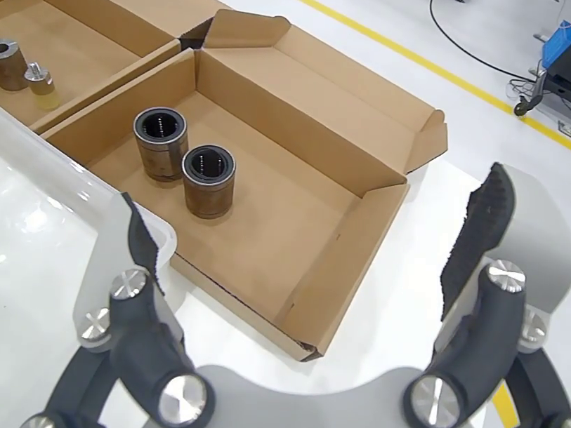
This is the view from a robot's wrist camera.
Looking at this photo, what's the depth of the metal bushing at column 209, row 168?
0.359 m
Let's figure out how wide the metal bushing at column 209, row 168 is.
0.048 m
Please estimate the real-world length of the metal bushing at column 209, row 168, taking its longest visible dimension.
0.082 m
